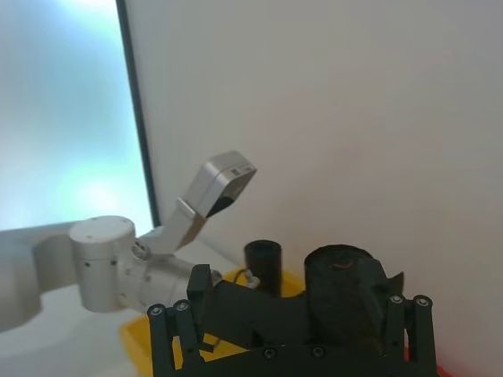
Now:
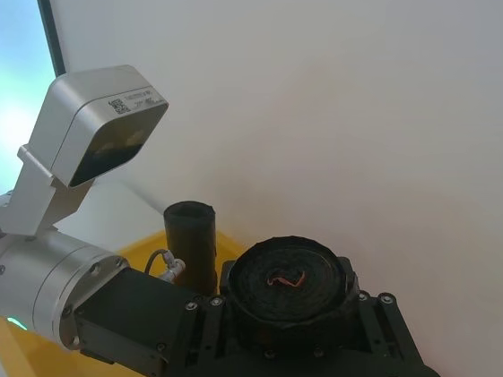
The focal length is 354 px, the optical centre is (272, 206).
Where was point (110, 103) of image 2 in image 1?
[231, 170]
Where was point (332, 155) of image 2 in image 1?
[365, 196]
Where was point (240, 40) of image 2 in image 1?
[290, 119]
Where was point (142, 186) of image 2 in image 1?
[208, 236]
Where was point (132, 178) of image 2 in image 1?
hidden
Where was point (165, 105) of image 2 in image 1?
[255, 170]
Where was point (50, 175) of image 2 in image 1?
[194, 212]
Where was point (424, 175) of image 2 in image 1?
[434, 205]
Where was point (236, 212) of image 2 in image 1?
[291, 249]
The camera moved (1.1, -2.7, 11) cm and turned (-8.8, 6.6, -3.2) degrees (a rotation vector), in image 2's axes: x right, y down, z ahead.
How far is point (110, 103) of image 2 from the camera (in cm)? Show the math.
Same point in image 1: (231, 170)
Lens distortion: small
Without the rotation = (231, 170) rotated by (8.8, -6.6, 3.2) degrees = (191, 109)
Shift in x = 191 - 110 = 81 px
Pixels from centre = 191 - 272 = -81 px
Depth = (focal length * move right - pixels from centre * move ahead) / shift = (354 * 1.1 - (-81) * 11) / 81 = (389.4 - (-891)) / 81 = 1280.4 / 81 = 15.8 cm
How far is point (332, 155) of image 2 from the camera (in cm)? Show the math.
Same point in image 1: (365, 196)
Lens distortion: small
Without the rotation = (365, 196) rotated by (8.8, -6.6, 3.2) degrees = (325, 146)
Shift in y = 146 - 155 = -9 px, too small to triangulate
Depth: about 32.3 cm
